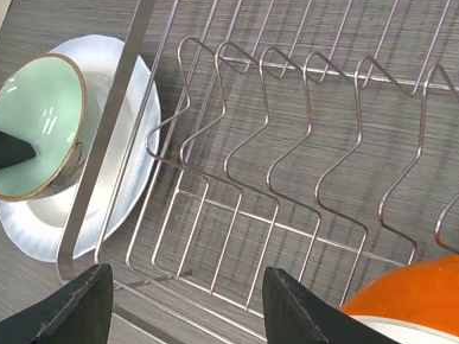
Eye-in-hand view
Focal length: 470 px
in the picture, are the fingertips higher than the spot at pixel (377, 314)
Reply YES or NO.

YES.

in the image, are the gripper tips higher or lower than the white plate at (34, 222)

The gripper tips are lower in the image.

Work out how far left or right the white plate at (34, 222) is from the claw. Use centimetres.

Maybe 14.6 cm to the left.

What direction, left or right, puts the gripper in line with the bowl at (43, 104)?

I'm going with left.

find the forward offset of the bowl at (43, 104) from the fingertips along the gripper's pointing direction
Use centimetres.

Still 24.3 cm.

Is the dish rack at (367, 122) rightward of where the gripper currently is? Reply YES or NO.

YES

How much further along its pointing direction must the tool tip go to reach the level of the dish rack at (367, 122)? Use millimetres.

Looks like 176 mm.

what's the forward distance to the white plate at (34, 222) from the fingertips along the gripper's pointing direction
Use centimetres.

Looks like 19.4 cm.

